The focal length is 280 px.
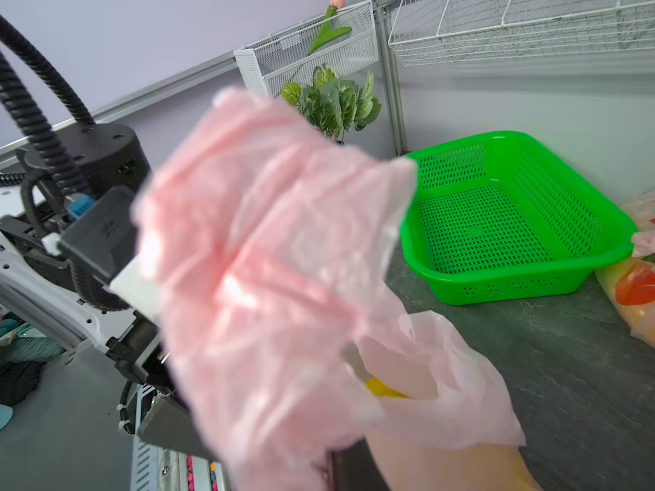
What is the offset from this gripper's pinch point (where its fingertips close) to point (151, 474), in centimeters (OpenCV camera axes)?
(-24.6, 25.2, 28.9)

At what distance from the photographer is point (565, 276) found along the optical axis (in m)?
0.360

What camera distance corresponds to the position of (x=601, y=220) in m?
0.365

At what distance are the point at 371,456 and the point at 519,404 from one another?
35.3 cm

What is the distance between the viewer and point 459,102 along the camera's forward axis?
655 millimetres

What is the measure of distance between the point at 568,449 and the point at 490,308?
6.56 inches

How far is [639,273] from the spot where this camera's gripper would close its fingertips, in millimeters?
404

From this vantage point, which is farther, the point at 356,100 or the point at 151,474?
the point at 356,100

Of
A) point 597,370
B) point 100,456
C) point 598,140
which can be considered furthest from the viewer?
point 598,140

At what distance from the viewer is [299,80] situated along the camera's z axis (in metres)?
0.520

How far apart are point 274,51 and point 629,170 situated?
0.678 m

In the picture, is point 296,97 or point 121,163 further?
point 296,97

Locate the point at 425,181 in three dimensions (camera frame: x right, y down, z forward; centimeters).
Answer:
(22.4, -13.9, 64.2)

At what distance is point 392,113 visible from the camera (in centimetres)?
81.2

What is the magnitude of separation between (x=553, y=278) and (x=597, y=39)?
0.262 metres

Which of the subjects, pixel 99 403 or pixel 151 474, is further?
pixel 99 403

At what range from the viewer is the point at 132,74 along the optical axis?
1.654 feet

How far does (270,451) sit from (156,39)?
0.680 m

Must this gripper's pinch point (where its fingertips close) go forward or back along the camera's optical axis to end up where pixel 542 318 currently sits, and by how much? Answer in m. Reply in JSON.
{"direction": "forward", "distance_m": 0.290}

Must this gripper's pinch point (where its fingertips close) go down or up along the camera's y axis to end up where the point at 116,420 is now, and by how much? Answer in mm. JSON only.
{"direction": "down", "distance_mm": 229}

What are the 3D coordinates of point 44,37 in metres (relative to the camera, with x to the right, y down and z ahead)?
(-0.473, -0.323, 0.434)

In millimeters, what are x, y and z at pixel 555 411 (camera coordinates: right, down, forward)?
(249, 170, 314)

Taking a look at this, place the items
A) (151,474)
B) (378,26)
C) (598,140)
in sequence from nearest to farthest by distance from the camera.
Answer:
(151,474) < (598,140) < (378,26)

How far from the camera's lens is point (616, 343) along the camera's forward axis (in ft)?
1.122

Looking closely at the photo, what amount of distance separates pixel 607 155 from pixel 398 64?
0.508m

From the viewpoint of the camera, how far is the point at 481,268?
0.472 metres

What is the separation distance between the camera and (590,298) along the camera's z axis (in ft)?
1.265
